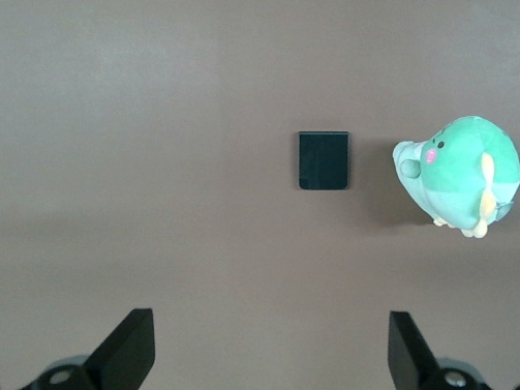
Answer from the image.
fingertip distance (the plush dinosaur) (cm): 31.4
